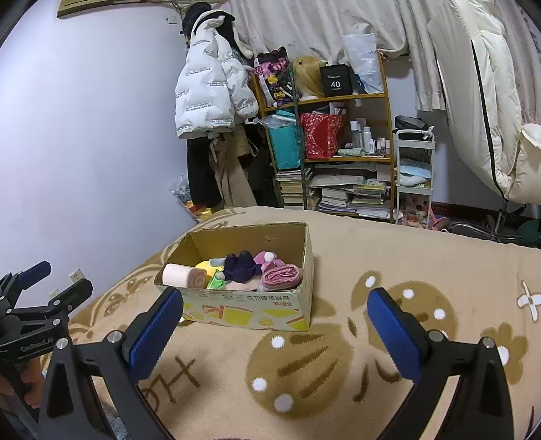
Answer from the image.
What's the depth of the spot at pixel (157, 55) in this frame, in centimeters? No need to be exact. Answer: 107 centimeters.
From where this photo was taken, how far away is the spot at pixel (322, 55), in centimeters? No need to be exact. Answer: Estimated at 98 centimeters.
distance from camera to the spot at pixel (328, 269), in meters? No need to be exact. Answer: The camera is 0.42 meters from the spot at pixel (328, 269).
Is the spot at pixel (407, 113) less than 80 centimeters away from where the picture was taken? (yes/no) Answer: no
